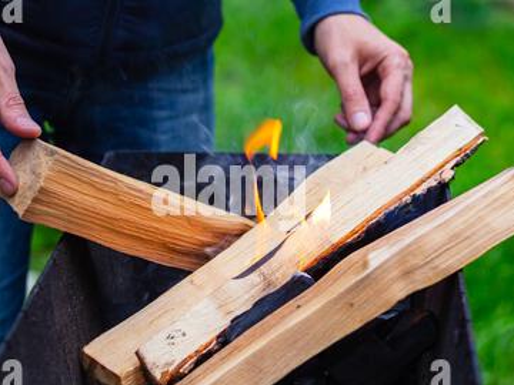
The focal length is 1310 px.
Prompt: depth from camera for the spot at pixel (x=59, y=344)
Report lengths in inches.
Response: Around 35.6 inches.

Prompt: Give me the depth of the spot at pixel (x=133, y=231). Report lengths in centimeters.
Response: Around 95.2 centimeters.

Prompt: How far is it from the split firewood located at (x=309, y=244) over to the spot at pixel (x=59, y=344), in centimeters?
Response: Around 18.9 centimeters.

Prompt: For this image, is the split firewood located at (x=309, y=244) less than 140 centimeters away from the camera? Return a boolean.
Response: True

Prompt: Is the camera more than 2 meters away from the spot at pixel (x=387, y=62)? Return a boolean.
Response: False

